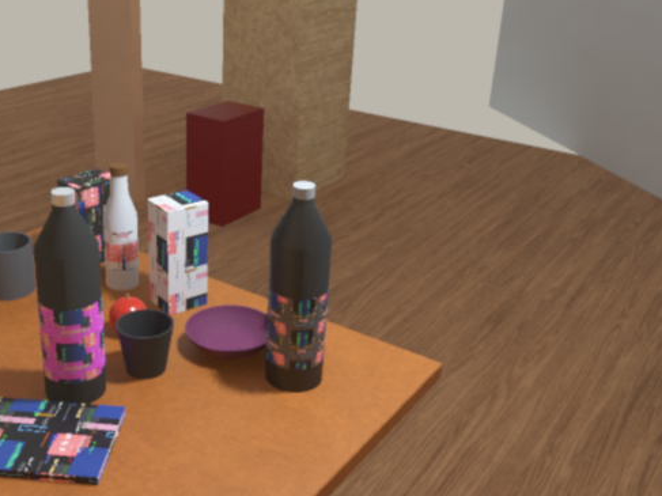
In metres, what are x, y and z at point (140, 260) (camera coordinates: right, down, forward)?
(-0.376, 0.025, 1.560)

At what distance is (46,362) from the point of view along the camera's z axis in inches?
43.15

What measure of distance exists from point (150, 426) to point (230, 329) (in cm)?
27.6

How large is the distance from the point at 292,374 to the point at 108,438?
282 millimetres

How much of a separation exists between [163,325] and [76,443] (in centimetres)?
24.8

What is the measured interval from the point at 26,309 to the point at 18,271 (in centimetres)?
6.9

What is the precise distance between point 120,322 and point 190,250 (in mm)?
207

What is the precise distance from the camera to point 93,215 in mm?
1481

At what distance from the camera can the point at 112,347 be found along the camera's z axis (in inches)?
49.80

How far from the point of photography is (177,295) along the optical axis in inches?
53.74

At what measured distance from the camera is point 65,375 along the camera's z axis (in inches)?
43.03

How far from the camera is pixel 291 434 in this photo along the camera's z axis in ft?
3.62

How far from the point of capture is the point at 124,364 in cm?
122.2

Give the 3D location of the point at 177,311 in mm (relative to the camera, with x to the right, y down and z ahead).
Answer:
(-266, 112, 1378)

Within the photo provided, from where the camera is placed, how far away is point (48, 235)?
1024 mm

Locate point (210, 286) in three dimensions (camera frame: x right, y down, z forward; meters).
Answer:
(-0.225, 0.072, 1.482)

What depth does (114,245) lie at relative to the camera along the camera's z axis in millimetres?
1403
